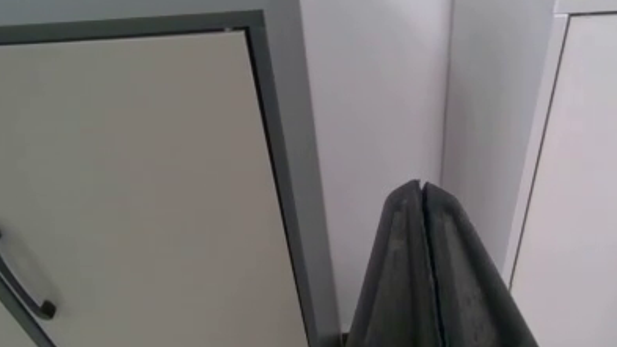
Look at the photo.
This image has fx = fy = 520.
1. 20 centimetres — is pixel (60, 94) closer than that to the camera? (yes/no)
No
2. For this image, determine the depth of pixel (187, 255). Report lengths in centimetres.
44.4
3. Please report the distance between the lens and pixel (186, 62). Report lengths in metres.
0.337
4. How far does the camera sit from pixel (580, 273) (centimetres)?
45.3
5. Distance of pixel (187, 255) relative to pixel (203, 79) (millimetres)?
165
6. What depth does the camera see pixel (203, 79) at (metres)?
0.344
